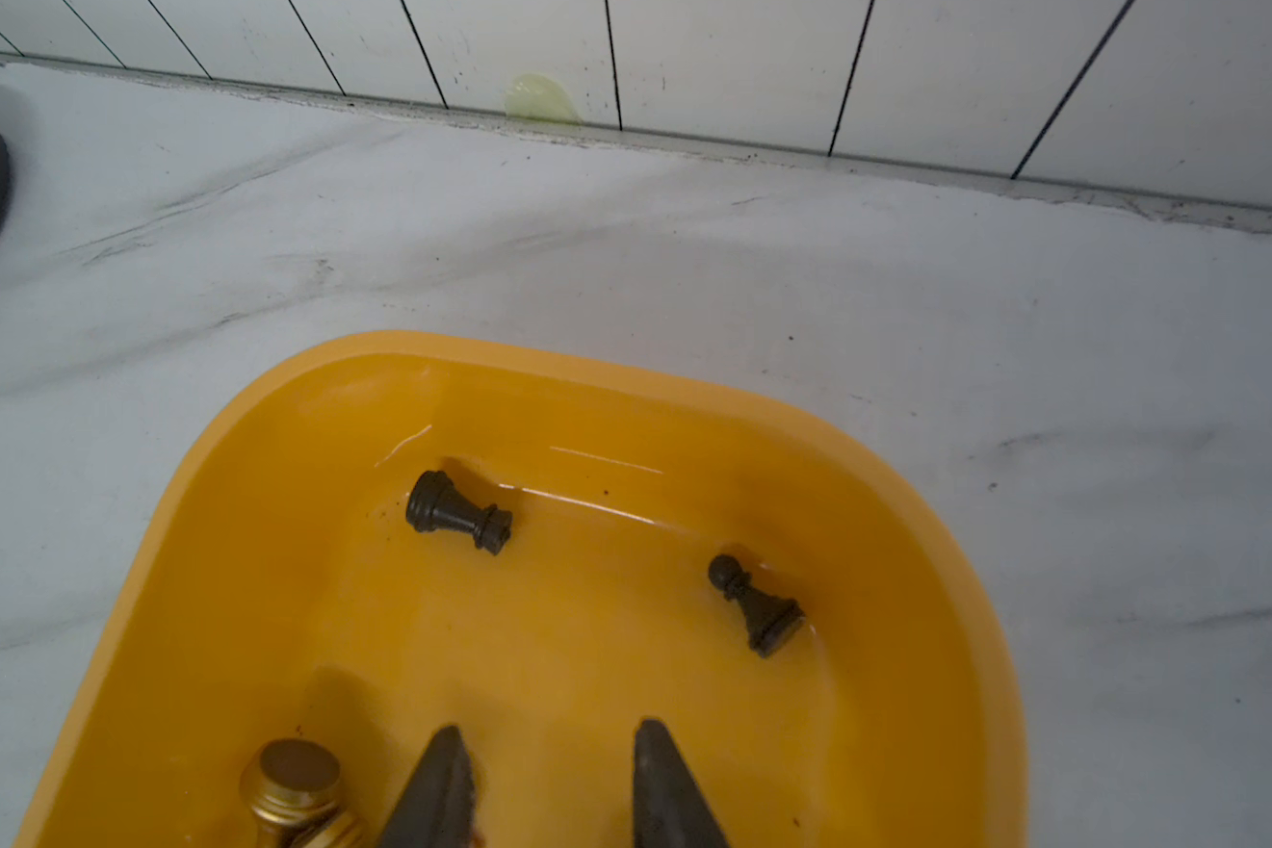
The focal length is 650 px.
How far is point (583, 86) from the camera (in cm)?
23.3
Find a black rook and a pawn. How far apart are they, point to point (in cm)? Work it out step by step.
Black rook: pixel (455, 511), depth ≈ 18.0 cm
Pawn: pixel (756, 603), depth ≈ 16.3 cm
Difference in the image plane ≈ 8.0 cm
Depth difference = 18.0 - 16.3 = 1.7 cm
Distance = √(difference in the image plane² + depth difference²) = √(8.0² + 1.7²) = 8.2 cm
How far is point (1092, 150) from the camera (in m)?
0.187
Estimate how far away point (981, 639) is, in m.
0.104
